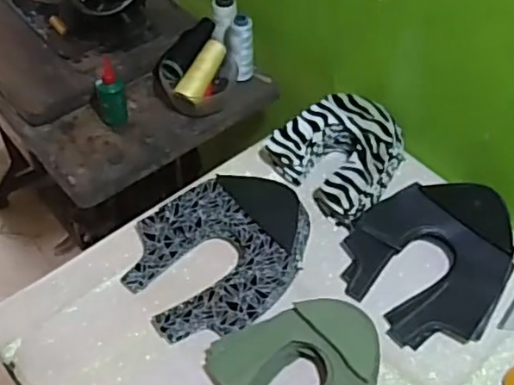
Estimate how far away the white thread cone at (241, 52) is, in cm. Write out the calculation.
Endpoints: (240, 14), (242, 81)
True span: about 11.0 cm
Span in pixels = sqrt((242 - 240)^2 + (81 - 14)^2) = 67 px
Focal length: about 610 px
Depth = focal length * true span / span in pixels = 610 * 11.0 / 67 = 100.1 cm
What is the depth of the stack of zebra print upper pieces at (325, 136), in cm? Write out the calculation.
Endpoints: (295, 115), (379, 200)
True span: about 17.1 cm
Span in pixels = sqrt((379 - 295)^2 + (200 - 115)^2) = 120 px
Depth = focal length * true span / span in pixels = 610 * 17.1 / 120 = 86.9 cm
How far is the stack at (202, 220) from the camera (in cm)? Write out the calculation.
Endpoints: (132, 293), (292, 189)
True span: about 24.3 cm
Span in pixels = sqrt((292 - 132)^2 + (293 - 189)^2) = 191 px
Depth = focal length * true span / span in pixels = 610 * 24.3 / 191 = 77.6 cm
